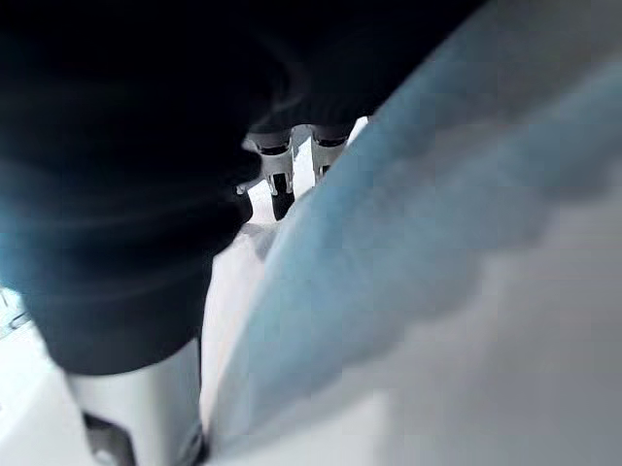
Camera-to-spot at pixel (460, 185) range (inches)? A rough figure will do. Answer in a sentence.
In this image, the depth of the spot at pixel (460, 185) is roughly 4 inches.
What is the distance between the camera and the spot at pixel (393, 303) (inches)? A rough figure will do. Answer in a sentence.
The spot at pixel (393, 303) lies at roughly 3 inches from the camera.
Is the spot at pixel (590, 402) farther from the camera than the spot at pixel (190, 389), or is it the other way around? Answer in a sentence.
Of the spot at pixel (590, 402) and the spot at pixel (190, 389), the one with the larger depth is the spot at pixel (190, 389).
